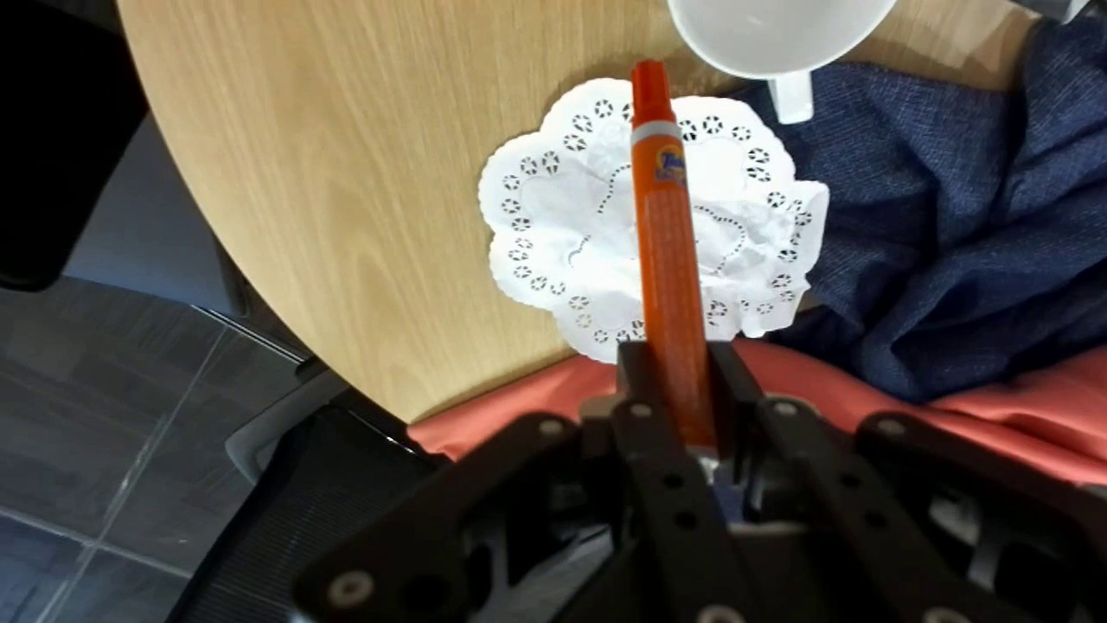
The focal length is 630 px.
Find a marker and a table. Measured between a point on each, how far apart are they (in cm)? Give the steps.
Marker: at (671, 260), depth ≈ 16.4 cm
Table: at (295, 164), depth ≈ 41.3 cm
Difference in the image plane ≈ 21.7 cm
Depth difference = 41.3 - 16.4 = 24.9 cm
Total distance = √(difference in the image plane² + depth difference²) = √(21.7² + 24.9²) = 33.0 cm
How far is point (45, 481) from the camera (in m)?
1.91
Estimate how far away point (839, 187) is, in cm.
40.9
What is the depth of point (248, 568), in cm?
80.6
